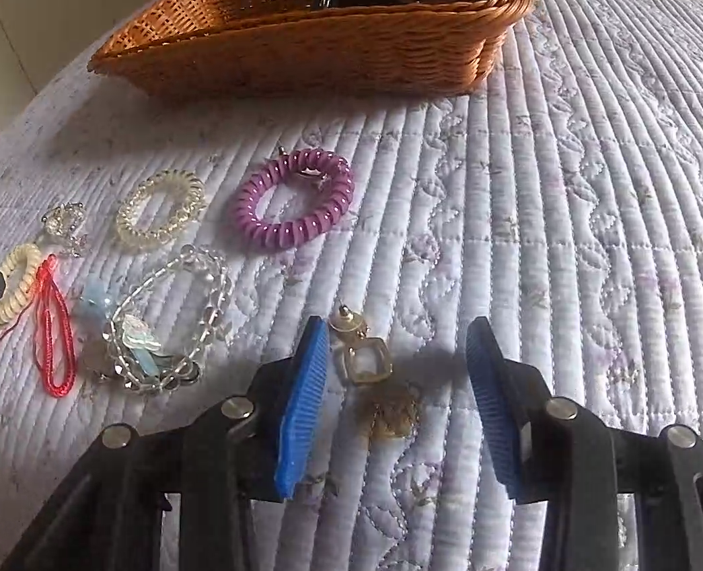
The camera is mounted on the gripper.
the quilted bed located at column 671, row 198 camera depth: 14.2 cm.
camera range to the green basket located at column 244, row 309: No green basket in this image.
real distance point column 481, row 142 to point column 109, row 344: 18.9 cm.
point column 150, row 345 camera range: 15.1 cm.
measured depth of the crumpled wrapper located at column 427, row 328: No crumpled wrapper in view.
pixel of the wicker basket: column 334, row 29
